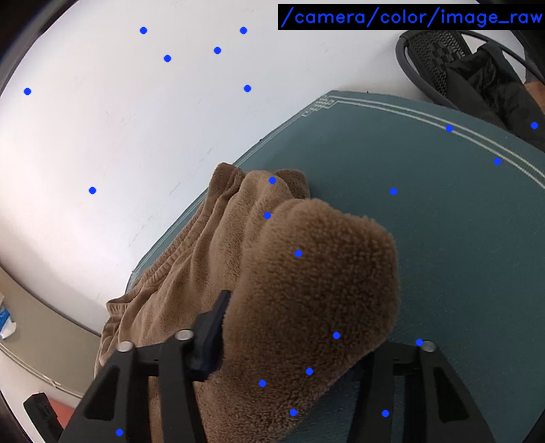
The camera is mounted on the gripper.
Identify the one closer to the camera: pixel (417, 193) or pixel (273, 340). pixel (273, 340)
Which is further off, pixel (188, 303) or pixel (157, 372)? pixel (188, 303)
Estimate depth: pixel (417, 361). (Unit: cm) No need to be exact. 6cm
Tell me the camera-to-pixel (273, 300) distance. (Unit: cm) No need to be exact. 7cm
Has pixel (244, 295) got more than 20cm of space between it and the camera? no
